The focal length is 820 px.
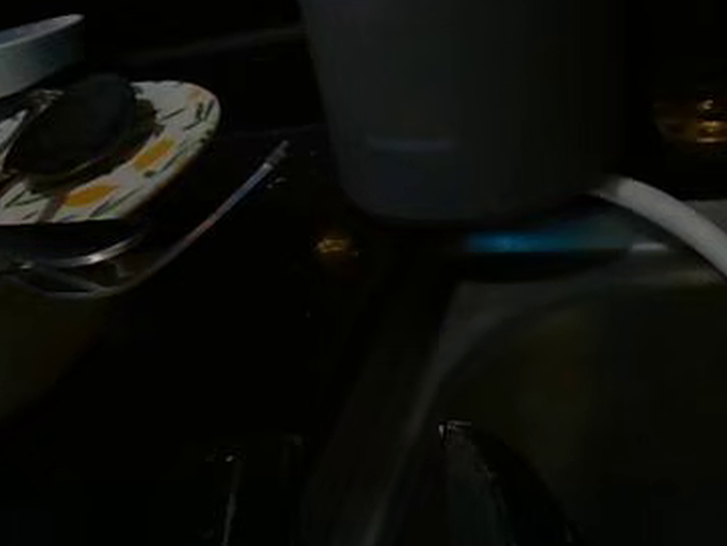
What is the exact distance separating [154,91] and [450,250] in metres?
0.122

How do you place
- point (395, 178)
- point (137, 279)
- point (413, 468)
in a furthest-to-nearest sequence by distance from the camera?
point (395, 178)
point (413, 468)
point (137, 279)

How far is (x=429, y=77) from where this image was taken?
27.1 cm

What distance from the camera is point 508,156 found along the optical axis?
0.279 m

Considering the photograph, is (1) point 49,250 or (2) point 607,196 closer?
(1) point 49,250

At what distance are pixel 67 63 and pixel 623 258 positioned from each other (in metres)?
0.281

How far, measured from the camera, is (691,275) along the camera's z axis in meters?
0.298

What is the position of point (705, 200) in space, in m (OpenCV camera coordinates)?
(0.125, -0.026, 0.309)

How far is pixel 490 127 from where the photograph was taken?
0.903ft

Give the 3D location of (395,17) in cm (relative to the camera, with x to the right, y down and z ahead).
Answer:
(1.0, -8.1, 26.5)

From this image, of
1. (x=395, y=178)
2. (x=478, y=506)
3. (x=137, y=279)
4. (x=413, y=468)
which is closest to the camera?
(x=478, y=506)

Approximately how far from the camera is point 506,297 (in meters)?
0.300

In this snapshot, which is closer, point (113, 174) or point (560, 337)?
point (113, 174)

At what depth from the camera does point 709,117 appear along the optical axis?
0.316 meters

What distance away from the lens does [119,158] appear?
9.60 inches

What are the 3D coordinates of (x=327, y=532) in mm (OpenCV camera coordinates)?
(-9, 64, 196)

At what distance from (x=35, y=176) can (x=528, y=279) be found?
17.6 cm

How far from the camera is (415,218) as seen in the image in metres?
0.296

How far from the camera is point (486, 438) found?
0.333ft

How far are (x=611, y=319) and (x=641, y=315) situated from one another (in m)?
0.010

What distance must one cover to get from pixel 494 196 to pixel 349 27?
0.246 feet

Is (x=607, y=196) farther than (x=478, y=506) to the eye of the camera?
Yes

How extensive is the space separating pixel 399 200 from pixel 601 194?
73 mm
